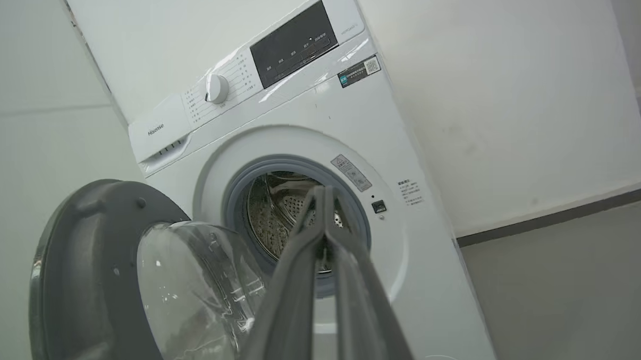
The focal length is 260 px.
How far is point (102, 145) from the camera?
3.844 feet

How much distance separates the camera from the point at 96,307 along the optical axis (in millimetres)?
223

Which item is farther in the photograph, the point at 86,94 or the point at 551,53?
the point at 86,94

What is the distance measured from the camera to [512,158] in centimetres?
91.1

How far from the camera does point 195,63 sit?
1.16 metres

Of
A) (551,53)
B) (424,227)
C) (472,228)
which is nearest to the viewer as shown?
(424,227)

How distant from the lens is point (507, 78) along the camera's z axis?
0.84m

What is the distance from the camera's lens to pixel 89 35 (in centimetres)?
128.7

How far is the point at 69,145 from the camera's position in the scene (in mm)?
1029

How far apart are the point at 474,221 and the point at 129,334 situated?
1102mm

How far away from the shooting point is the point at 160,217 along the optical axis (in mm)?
407

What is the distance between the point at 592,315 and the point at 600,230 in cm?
36.8

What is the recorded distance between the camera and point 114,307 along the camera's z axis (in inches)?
9.28

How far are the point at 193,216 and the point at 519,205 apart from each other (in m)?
1.08

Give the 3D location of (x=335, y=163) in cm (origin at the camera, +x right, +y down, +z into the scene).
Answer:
(2.7, -3.2, 49.4)

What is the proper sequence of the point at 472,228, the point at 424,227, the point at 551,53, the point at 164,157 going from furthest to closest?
the point at 472,228 → the point at 551,53 → the point at 164,157 → the point at 424,227

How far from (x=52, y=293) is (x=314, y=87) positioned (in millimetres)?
407

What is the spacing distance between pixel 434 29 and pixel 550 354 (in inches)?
37.50

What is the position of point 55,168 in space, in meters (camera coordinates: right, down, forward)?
(-0.991, -0.043, 0.947)

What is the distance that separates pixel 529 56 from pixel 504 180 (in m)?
0.41

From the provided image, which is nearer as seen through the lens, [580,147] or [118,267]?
[118,267]

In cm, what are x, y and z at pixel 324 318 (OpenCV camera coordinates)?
(0.8, 31.1, 58.9)

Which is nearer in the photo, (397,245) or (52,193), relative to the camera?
(397,245)
